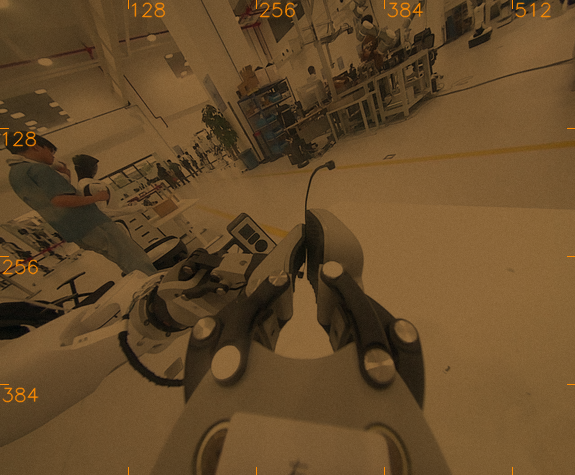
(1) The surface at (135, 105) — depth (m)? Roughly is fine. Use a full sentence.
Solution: The range from the camera to the surface at (135, 105) is 5.8 meters.
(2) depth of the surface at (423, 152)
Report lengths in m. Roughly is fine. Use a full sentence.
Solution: Seen from the camera, the surface at (423, 152) lies at a depth of 2.3 meters.
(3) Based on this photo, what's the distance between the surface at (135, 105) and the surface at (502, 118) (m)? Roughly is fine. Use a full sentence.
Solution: The distance separating the surface at (135, 105) and the surface at (502, 118) is roughly 8.3 meters.
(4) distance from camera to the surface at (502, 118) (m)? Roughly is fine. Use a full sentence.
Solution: The surface at (502, 118) lies at roughly 2.1 meters from the camera.
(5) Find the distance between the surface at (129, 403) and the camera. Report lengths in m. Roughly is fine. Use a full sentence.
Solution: The picture puts the surface at (129, 403) at a depth of 1.3 meters.
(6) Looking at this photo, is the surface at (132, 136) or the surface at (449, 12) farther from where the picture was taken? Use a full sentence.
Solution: Of the pair the surface at (132, 136) and the surface at (449, 12), the one farther out is the surface at (132, 136).
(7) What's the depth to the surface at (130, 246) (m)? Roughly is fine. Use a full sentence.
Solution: Along the camera's viewing axis, the surface at (130, 246) is 2.0 meters out.
